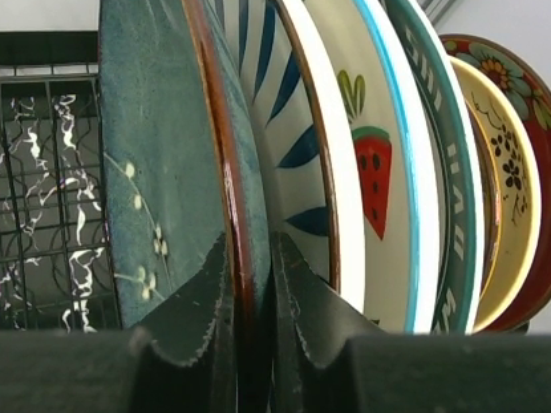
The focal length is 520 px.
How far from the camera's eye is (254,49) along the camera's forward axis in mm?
153

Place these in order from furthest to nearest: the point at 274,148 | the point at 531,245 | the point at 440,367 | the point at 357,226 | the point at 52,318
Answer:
the point at 52,318 > the point at 531,245 > the point at 274,148 > the point at 357,226 > the point at 440,367

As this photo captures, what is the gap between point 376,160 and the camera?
0.445 ft

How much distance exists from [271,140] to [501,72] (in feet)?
0.457

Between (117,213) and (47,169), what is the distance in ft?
0.925

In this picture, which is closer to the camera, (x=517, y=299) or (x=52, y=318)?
(x=517, y=299)

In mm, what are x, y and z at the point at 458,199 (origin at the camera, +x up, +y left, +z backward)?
(2, -49, -140)

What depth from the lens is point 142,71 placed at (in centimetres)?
20.9

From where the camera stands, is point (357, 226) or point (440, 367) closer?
point (440, 367)

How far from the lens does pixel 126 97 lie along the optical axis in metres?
0.229

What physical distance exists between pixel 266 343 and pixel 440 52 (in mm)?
91

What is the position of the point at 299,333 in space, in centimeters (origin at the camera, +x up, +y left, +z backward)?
(-1.9, -0.3, -7.8)

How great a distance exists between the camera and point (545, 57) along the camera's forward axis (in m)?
0.487

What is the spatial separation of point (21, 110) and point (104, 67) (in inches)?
13.12

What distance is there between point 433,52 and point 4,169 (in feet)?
1.507

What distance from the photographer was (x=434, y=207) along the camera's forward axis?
0.131 metres

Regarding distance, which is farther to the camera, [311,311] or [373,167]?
[373,167]

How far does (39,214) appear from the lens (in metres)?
0.481

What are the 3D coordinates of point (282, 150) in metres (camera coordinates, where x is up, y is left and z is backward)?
(0.016, -0.002, -0.145)

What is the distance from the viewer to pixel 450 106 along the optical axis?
5.47 inches

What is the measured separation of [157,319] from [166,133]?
0.419 feet

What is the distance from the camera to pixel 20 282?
0.451 metres

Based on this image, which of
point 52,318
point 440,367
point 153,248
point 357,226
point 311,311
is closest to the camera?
point 440,367
